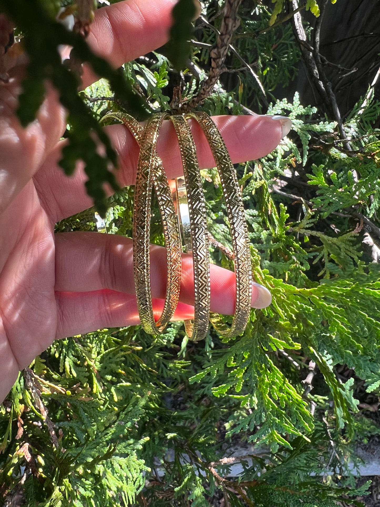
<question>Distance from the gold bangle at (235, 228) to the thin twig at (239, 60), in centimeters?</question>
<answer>8.3 cm</answer>
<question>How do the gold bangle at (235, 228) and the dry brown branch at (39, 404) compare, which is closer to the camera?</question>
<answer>the gold bangle</answer>
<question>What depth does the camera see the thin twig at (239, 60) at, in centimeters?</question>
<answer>21.0 cm</answer>
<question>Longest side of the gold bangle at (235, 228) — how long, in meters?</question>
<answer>0.068 m</answer>
